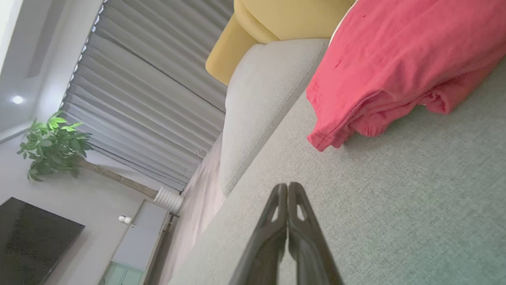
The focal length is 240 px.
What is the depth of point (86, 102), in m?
3.314
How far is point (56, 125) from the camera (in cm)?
291.3
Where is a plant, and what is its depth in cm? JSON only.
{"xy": [54, 145], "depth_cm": 283.2}
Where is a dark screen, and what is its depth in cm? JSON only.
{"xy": [18, 255], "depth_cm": 195.9}
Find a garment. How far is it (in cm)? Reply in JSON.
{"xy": [421, 50], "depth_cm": 13.9}
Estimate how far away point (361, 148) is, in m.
0.214
